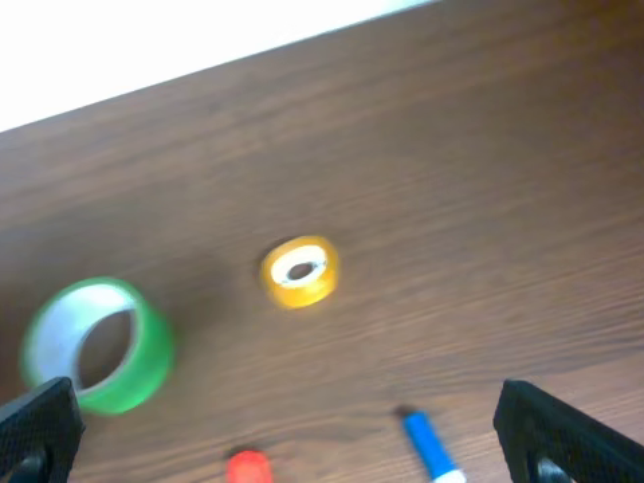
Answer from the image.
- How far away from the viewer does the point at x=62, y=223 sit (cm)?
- 40.6 centimeters.
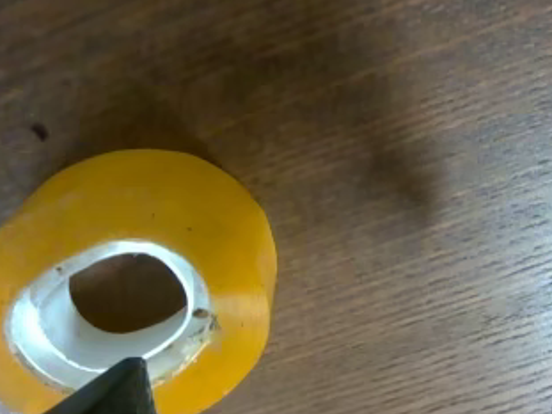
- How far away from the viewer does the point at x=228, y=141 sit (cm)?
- 11.3 centimeters.
